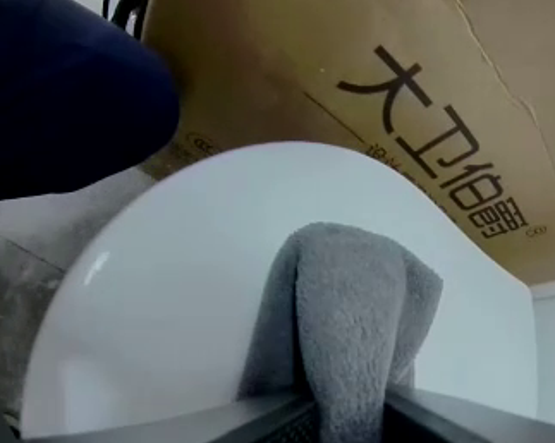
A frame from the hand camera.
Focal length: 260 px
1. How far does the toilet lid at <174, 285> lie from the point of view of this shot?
It's 9.6 cm away.
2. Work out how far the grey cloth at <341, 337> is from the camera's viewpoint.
Roughly 8.7 cm.
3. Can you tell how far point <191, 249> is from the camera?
10.3 cm.
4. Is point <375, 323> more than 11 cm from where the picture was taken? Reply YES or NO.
NO
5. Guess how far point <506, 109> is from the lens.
Maybe 19.0 cm.
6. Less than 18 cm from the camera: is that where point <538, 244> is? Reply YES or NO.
NO
